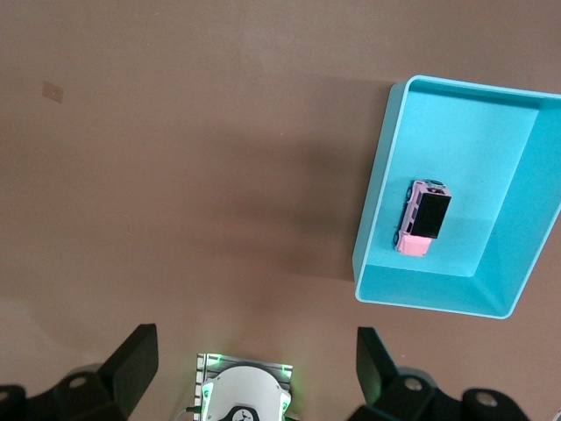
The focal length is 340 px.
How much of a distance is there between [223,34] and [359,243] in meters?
0.369

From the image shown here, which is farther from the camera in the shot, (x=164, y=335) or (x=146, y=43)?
(x=164, y=335)

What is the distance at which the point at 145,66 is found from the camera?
1.609 feet

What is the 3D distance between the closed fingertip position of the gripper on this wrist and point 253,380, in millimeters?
568

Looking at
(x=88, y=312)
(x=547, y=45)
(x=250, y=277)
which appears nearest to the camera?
(x=547, y=45)

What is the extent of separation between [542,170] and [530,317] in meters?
0.314

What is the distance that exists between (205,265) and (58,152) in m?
0.303

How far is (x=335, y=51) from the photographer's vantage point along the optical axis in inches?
18.64

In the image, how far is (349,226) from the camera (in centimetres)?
57.4

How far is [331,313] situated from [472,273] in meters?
0.262

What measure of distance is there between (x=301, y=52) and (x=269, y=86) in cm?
6.5

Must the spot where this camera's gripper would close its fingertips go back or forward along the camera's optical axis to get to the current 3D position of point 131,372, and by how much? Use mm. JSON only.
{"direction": "back", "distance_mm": 41}

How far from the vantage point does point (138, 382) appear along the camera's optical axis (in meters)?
0.130

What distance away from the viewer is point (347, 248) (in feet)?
1.936

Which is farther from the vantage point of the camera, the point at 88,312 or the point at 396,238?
the point at 88,312

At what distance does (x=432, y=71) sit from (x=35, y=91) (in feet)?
1.933

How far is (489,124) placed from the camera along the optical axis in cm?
50.2

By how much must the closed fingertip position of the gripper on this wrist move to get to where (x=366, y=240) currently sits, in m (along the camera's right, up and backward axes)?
(0.132, 0.018, -0.325)

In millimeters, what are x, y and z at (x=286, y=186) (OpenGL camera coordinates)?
(6, 41, -552)

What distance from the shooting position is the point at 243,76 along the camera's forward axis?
49.1cm

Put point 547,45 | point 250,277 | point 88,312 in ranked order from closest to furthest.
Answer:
point 547,45, point 250,277, point 88,312

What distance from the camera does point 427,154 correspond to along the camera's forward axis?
0.523 m

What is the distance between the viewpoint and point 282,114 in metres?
0.509

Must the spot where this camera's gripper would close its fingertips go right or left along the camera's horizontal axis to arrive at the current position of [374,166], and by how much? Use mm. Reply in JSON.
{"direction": "right", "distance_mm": 150}

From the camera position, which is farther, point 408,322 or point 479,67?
point 408,322

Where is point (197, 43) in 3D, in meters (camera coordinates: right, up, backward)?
(-0.120, 0.238, -0.477)

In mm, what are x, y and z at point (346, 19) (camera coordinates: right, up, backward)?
(87, 261, -458)
